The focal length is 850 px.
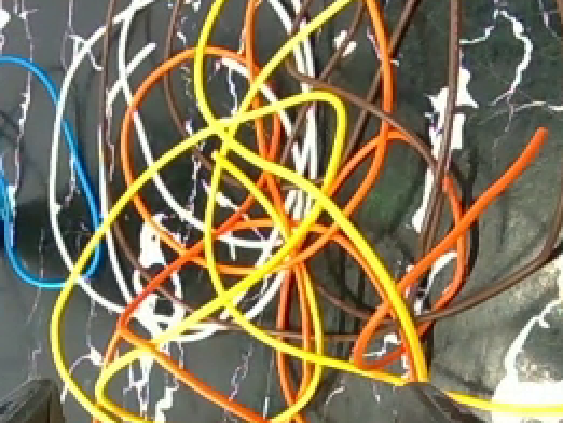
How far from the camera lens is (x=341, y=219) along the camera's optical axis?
0.679 ft

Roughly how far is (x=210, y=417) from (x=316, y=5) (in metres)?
0.12

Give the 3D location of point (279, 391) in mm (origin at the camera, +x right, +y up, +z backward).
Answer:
(-1, -51, -235)

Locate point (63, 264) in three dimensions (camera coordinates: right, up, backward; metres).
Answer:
(-0.080, -0.019, -0.304)

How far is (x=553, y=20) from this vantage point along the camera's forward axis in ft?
0.62

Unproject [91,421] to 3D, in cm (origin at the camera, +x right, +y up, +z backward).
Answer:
(-6.7, -7.4, -29.1)

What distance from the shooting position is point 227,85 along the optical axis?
251 millimetres

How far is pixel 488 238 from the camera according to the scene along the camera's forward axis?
19.6cm

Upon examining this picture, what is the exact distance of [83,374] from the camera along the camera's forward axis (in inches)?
11.65

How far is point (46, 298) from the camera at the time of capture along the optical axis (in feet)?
1.02

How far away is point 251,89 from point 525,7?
7.4 cm

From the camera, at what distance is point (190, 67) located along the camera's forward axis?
26.2 centimetres

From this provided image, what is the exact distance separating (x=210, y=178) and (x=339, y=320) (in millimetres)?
62

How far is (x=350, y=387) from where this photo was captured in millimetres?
220

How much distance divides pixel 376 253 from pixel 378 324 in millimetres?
23

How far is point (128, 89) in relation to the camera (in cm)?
26.9

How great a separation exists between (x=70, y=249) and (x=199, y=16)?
9.8 cm

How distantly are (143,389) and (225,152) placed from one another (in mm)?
90

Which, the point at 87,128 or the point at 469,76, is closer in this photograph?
the point at 469,76
